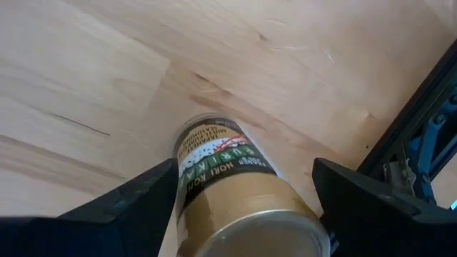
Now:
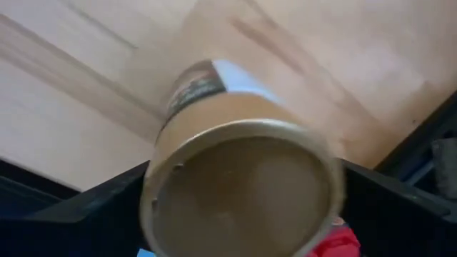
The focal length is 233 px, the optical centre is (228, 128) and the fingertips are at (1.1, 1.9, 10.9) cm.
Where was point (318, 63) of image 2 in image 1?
[272, 116]
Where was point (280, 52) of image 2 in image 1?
[238, 114]
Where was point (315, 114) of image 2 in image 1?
[279, 157]
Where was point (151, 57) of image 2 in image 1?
[123, 139]
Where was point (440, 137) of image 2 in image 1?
[388, 160]
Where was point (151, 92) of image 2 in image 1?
[130, 167]
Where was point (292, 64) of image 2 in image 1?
[251, 122]
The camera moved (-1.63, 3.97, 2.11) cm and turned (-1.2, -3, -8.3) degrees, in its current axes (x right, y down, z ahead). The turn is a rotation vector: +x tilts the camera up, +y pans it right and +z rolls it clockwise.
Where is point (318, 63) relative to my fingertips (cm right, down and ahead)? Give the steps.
Same point in image 1: (272, 116)
Lens distortion: small
Without the rotation = (272, 116) rotated by (1.2, 3, 8.3) degrees = (286, 118)
Parallax in y = 118 - 63 = 55 px
Pixels from centre = 118 - 128 = -10 px
Depth = (focal length * move down - pixels from centre * move ahead) / parallax = (233 * 3.97 - (-10) * 2.11) / 55 = (925.01 - (-21.1)) / 55 = 946.11 / 55 = 17.2 cm
Right of the camera = (x - centre x) * depth / focal length = (318 - 228) * 17.2 / 233 = 6.6 cm
Down from the camera = (y - centre y) * depth / focal length = (63 - 128) * 17.2 / 233 = -4.8 cm
From the fingertips = (right, down, depth) - fingertips = (6.6, -4.8, 17.2) - (1.1, 1.9, 10.9) = (5.5, -6.7, 6.3) cm
Would closing now pinch that exact spot? no
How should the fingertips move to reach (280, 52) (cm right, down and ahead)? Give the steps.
Same point in image 1: (238, 114)
Lens distortion: small
Without the rotation = (238, 114) rotated by (1.2, 3, 8.3) degrees = (253, 112)
Parallax in y = 112 - 52 = 60 px
Pixels from centre = 112 - 128 = -16 px
Depth = (focal length * move down - pixels from centre * move ahead) / parallax = (233 * 3.97 - (-16) * 2.11) / 60 = (925.01 - (-33.76)) / 60 = 958.77 / 60 = 16.0 cm
Right of the camera = (x - centre x) * depth / focal length = (280 - 228) * 16.0 / 233 = 3.6 cm
Down from the camera = (y - centre y) * depth / focal length = (52 - 128) * 16.0 / 233 = -5.2 cm
From the fingertips = (right, down, depth) - fingertips = (3.6, -5.2, 16.0) - (1.1, 1.9, 10.9) = (2.5, -7.1, 5.1) cm
Would closing now pinch that exact spot? no
